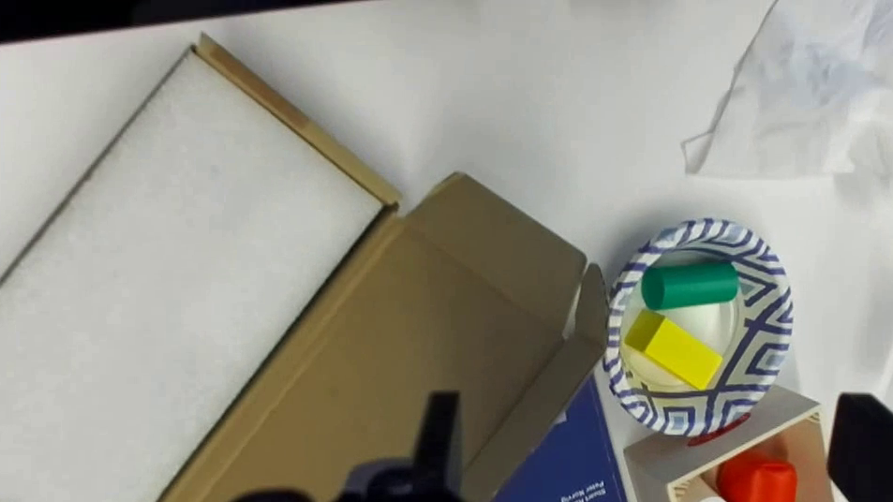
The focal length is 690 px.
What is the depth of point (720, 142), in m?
0.486
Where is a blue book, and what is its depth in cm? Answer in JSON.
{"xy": [562, 493], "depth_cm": 45.7}
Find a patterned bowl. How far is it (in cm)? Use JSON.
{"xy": [746, 326], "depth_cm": 51.4}
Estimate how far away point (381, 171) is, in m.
0.415
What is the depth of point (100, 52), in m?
0.353
